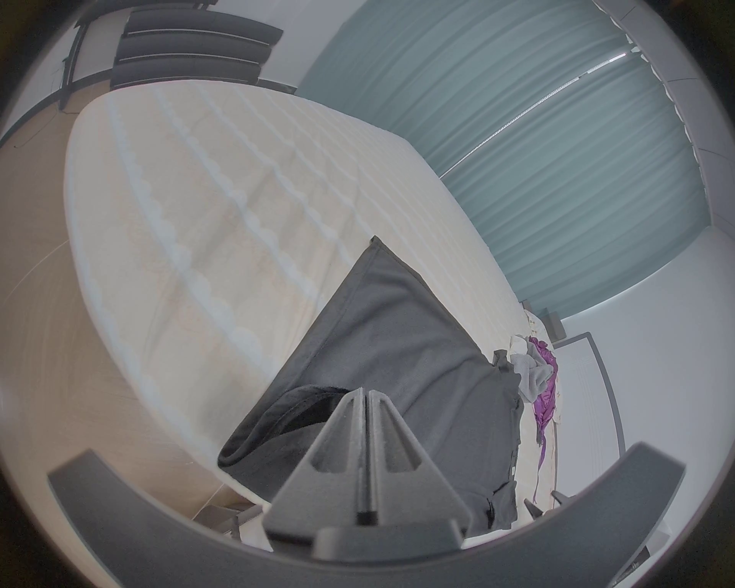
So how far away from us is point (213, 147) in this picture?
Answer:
166 millimeters, roughly.
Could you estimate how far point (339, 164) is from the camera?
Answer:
Depth: 334 millimeters.
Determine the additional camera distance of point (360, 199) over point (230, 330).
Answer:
Point (360, 199) sits 195 millimeters further back.
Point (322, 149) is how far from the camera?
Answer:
The depth is 322 millimeters.
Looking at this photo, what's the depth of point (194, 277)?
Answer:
Around 121 millimeters.
